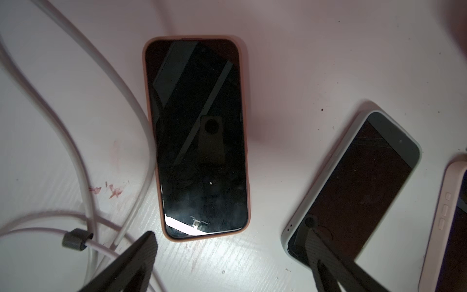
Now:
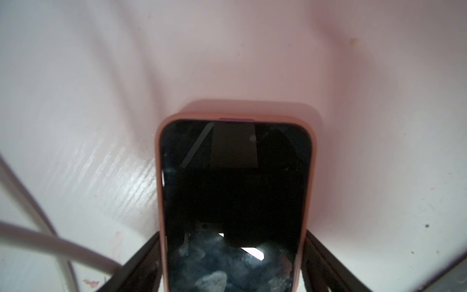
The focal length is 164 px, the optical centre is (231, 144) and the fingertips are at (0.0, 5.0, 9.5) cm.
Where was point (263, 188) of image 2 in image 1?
[214, 86]
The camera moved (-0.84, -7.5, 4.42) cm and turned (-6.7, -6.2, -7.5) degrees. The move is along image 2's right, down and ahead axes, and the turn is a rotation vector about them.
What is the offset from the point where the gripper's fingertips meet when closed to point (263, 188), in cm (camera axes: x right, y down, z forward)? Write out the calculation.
In image 1: (214, 86)
Lens distortion: small
Corrected for the turn = (214, 86) rotated by (6.7, 6.2, 7.5) degrees = (241, 63)
Shift in y = 63 − 188 = -125 px
Pixels from centre = 63 − 144 = -81 px
Depth = (focal length × move down − pixels from centre × move ahead) ÷ shift = (164 × (-7.5) − (-81) × 4.42) ÷ (-125) = (-1230 − (-358.02)) ÷ (-125) = -871.98 ÷ (-125) = 7.0 cm
Right of the camera ≈ 1.3 cm
Down from the camera ≈ 1.7 cm
From the fingertips = (right, down, depth) − fingertips = (1.3, 1.7, 7.0) − (0.0, 5.0, 9.5) = (1.3, -3.3, -2.5) cm
Between the fingers? no
